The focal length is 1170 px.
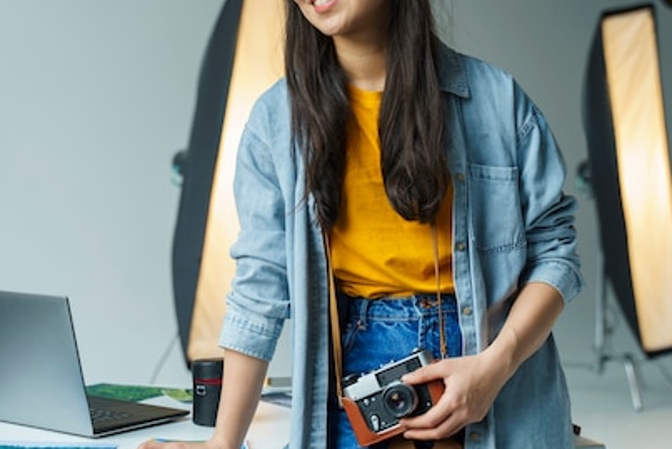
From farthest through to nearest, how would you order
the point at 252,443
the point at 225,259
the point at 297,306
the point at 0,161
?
the point at 0,161
the point at 225,259
the point at 252,443
the point at 297,306

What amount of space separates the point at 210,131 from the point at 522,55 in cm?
340

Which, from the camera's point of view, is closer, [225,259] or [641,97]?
[225,259]

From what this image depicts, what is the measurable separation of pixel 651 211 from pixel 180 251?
95.6 inches

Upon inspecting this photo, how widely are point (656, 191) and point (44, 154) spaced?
8.70ft

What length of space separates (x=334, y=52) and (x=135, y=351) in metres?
4.04

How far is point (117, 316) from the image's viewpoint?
5284mm

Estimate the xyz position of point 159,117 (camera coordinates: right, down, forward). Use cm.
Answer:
(-81, -49, 533)

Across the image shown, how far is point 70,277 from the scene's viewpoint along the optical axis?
517 cm

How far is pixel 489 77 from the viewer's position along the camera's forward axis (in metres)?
1.43

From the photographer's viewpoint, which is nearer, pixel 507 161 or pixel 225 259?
pixel 507 161

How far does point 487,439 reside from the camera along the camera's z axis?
4.53 feet

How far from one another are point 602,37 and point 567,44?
1616 mm

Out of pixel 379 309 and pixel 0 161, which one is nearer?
pixel 379 309

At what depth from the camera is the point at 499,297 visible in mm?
1405

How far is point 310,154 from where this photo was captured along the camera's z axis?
4.50 ft

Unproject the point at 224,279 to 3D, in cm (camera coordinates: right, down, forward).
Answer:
(-32, 16, 336)

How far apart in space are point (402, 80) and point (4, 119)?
3929mm

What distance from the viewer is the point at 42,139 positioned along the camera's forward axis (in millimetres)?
5084

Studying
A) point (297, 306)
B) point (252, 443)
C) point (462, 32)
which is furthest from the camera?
point (462, 32)

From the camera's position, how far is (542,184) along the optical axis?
55.8 inches

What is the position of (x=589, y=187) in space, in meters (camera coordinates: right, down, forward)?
(1.19, -0.17, 5.58)

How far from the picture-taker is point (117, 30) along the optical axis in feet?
17.2
